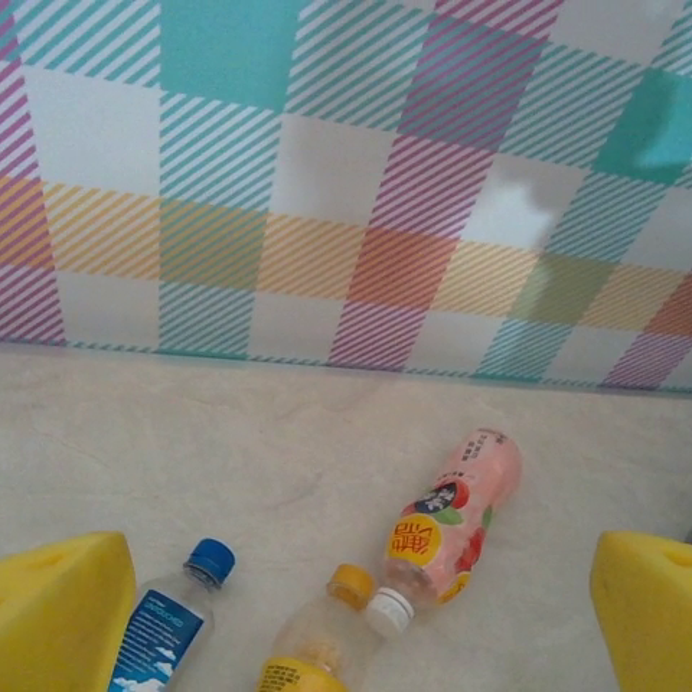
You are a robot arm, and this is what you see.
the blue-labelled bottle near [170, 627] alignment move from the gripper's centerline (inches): 4.5 to the left, then 9.1 down
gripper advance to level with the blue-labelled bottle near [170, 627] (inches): 6.5
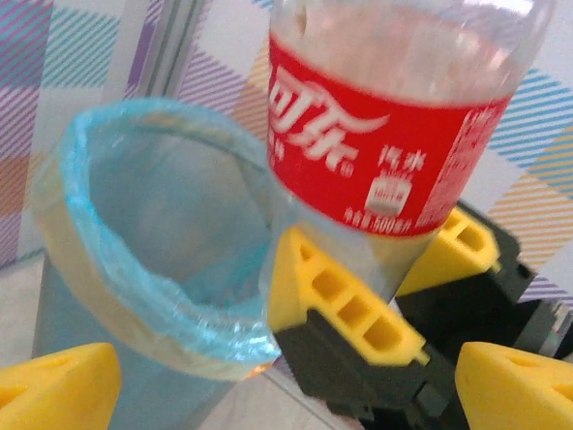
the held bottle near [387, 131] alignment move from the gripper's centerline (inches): 0.9 to the right, then 2.0 up
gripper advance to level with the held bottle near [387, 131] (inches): 0.8
